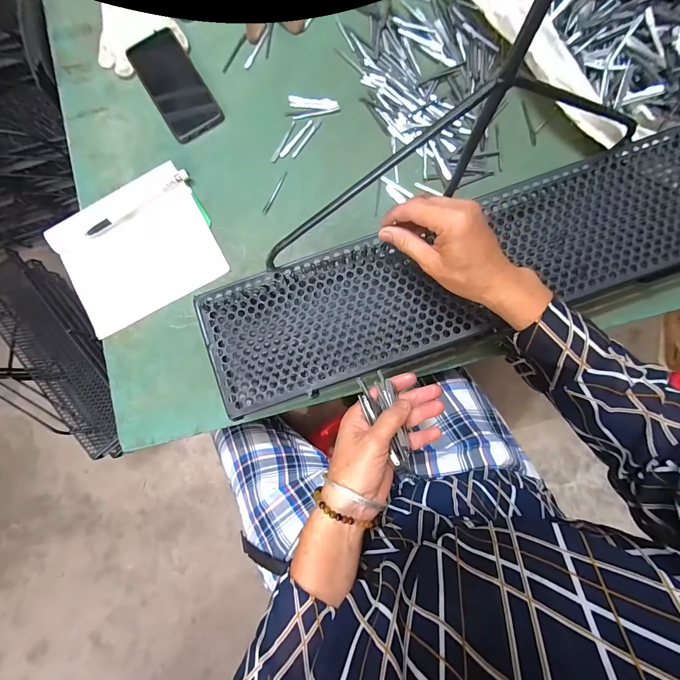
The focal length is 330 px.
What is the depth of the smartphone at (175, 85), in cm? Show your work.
Opposite edges: (145, 38), (203, 133)
Physical span across the line of sight ≈ 16.0 cm
Apparent span = sqrt((203 - 145)^2 + (133 - 38)^2) = 111 px
Depth = focal length * physical span / apparent span = 330 * 16.0 / 111 = 47.6 cm
